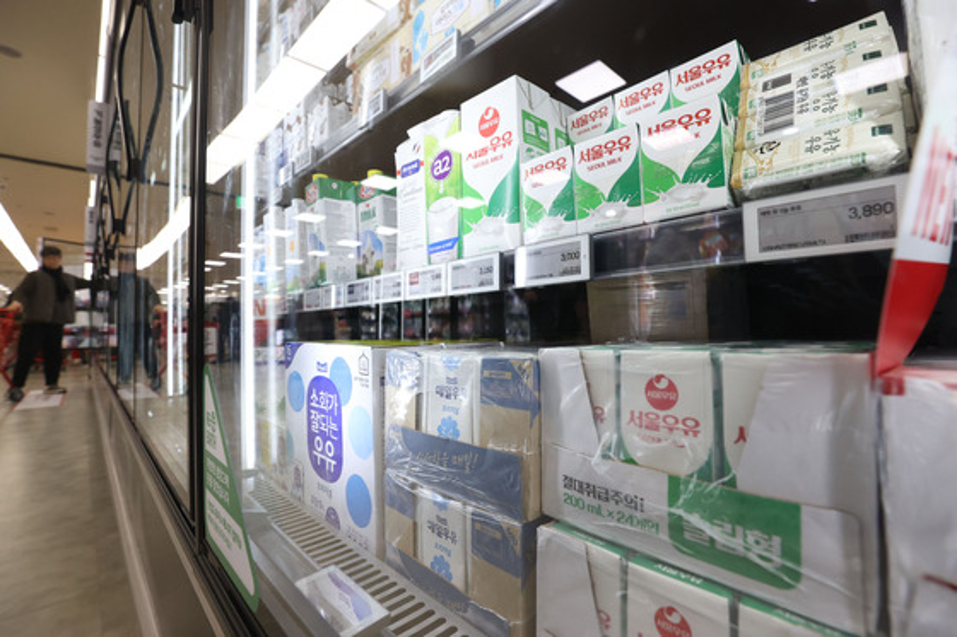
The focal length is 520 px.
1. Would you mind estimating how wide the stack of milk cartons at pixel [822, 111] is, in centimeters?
Looks like 14.9 cm.
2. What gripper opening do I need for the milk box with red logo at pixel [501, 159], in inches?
About 3.6 in, judging by the image.
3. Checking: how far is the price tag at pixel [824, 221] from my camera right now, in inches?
I'd estimate 13.4 in.
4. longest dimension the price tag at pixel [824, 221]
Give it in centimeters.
Approximately 10.2 cm.
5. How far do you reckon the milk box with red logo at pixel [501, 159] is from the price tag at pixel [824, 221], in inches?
Looks like 12.8 in.
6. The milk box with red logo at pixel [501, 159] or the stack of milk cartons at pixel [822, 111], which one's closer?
The closer one is the stack of milk cartons.
